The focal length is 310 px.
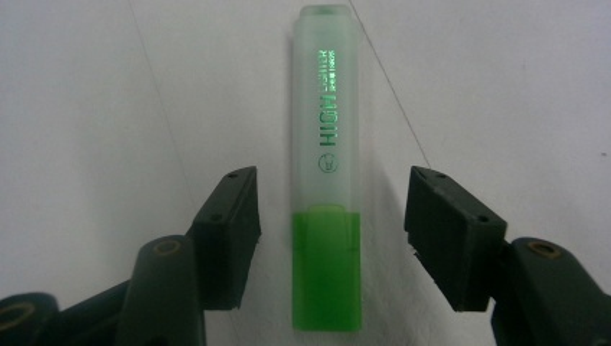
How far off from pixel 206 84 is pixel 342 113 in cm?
6.0

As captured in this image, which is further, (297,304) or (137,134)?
(137,134)

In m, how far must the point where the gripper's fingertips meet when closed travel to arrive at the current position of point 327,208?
0.008

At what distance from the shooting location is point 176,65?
132 mm

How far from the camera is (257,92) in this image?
0.424 ft

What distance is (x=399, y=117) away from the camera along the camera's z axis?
4.93 inches

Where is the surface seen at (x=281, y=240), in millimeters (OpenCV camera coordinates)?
(-9, 26, 120)

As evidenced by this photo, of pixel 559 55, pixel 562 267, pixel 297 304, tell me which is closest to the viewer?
pixel 562 267

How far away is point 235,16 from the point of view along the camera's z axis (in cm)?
13.5

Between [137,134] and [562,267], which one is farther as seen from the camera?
[137,134]

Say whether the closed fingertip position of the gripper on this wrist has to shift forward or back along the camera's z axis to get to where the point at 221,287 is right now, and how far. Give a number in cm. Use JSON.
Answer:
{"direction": "back", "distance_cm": 4.3}

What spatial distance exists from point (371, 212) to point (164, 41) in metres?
0.113

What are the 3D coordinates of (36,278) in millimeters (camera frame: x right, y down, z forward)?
(-105, 42, 122)

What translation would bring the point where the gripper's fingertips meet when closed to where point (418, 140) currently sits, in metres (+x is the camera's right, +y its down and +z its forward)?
(0.036, -0.019, 0.011)

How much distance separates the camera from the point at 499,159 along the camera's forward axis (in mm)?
121

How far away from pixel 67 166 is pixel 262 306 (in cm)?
9.8

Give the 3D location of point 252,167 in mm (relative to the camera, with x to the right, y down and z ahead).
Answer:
(-16, -1, 96)

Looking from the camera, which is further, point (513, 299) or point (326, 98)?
point (326, 98)

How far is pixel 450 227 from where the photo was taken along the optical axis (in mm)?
73

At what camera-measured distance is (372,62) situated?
0.424ft

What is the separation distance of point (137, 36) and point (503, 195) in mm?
164

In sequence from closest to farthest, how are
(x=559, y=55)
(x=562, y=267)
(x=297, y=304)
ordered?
(x=562, y=267) → (x=297, y=304) → (x=559, y=55)

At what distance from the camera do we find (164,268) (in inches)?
2.29

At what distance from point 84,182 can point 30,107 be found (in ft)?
0.137

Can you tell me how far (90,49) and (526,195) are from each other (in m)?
0.189

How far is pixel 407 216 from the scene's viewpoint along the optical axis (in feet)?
0.312

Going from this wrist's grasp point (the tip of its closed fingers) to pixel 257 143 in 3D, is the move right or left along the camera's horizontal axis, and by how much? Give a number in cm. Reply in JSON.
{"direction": "left", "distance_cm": 2.8}
